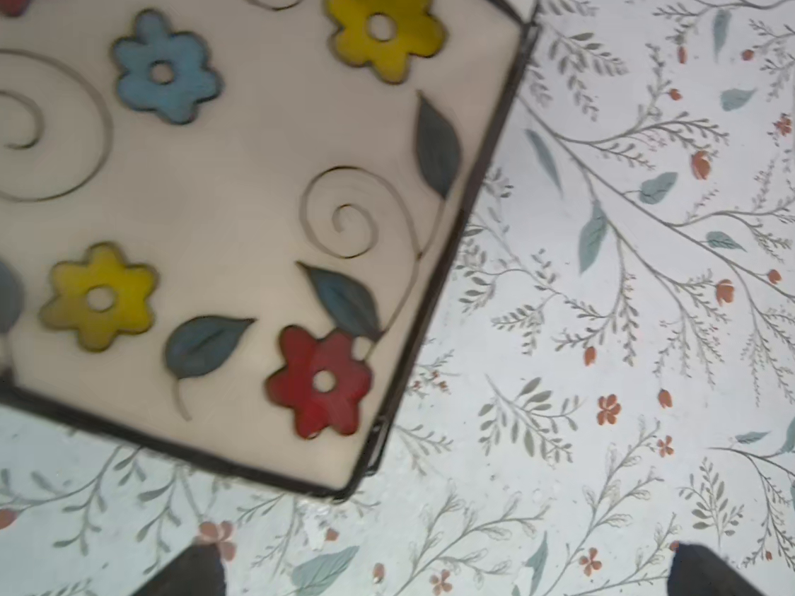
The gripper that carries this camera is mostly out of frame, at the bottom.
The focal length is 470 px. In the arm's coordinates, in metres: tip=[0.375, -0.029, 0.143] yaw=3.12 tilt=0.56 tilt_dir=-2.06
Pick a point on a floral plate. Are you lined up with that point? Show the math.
Floral plate: at (159, 174)
Spot straight below the gripper: (373, 444)
Gap right in the picture ≈ -0.078 m
Gap up in the picture ≈ 0.097 m
Picture right, in the arm's axes = (cos(yaw), sin(yaw)) = (cos(3.12), sin(3.12)) = (-1.000, 0.022)
Picture up, in the arm's axes = (-sin(yaw), cos(yaw)) = (-0.022, -1.000)
Move = gap right * picture right + gap up * picture up = -0.078 * (-1.000, 0.022) + 0.097 * (-0.022, -1.000) = (0.076, -0.099) m
Target = tip + move = (0.375, -0.029) + (0.076, -0.099) = (0.451, -0.128) m
Distance to move = sqrt(0.076^2 + (-0.099)^2) = 0.125 m
Lined up (within 0.02 m)? 0.125 >= 0.02, so no
